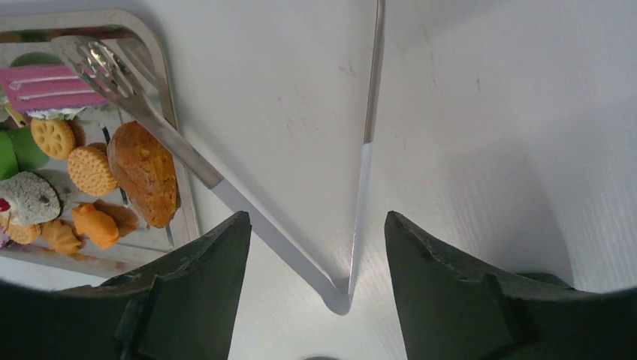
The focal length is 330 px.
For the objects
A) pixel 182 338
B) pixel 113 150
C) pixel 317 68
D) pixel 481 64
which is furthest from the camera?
pixel 113 150

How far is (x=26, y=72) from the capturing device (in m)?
0.23

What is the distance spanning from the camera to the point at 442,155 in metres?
0.21

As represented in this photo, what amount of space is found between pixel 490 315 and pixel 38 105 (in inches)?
12.65

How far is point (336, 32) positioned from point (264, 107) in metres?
0.07

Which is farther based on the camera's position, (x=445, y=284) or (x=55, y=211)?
(x=55, y=211)

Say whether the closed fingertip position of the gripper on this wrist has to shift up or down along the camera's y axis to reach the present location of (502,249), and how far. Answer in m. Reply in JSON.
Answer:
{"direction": "down", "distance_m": 0.031}

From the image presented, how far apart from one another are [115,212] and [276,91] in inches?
8.69

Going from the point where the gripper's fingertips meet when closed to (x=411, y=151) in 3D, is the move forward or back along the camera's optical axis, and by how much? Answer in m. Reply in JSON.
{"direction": "forward", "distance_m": 0.067}

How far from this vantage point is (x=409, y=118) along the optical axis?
20.9 centimetres

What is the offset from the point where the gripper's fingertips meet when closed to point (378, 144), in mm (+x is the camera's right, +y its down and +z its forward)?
(41, -41, 72)

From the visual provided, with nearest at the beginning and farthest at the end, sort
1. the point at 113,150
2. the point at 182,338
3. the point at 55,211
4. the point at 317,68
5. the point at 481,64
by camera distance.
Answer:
the point at 182,338, the point at 481,64, the point at 317,68, the point at 113,150, the point at 55,211

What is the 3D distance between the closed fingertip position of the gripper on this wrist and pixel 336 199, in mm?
98

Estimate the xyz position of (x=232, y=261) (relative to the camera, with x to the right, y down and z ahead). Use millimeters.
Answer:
(-32, 30, 117)

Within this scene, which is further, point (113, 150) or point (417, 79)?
point (113, 150)

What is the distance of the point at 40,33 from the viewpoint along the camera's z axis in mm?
255

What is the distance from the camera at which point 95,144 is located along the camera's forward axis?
0.29 meters

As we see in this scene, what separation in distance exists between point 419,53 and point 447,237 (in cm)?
12.7

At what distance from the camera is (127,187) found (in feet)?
0.90

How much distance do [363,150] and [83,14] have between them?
0.23m

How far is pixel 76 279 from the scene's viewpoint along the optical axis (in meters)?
0.39

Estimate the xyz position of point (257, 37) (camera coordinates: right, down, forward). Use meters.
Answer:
(-0.043, -0.096, 0.216)

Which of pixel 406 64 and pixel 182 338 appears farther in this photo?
pixel 406 64

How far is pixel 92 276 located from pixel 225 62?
314mm

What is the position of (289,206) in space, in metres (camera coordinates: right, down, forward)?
(-0.025, 0.021, 0.261)

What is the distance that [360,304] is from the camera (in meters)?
0.28

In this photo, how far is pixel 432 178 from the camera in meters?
0.22
